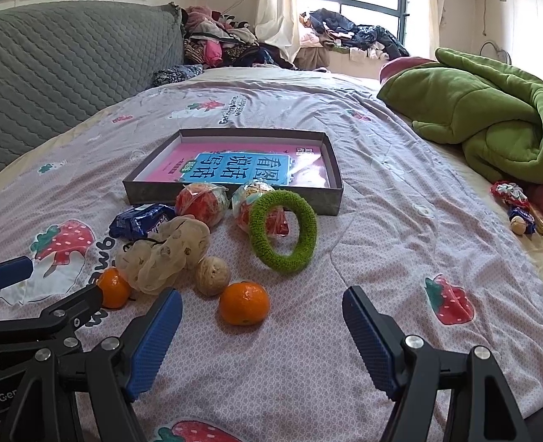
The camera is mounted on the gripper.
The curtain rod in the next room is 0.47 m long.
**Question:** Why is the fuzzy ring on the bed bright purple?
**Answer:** It isn't purple; it's green.

**Question:** Find the distance between the surface at [429, 45] and the camera.
**Answer:** About 188.0 centimeters

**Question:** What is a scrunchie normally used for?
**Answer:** It is used to tie back hair.

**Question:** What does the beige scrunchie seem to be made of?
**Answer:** Thin, gathered fabric

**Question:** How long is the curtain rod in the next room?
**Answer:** The curtain rod in the next room is 0.47 m long.

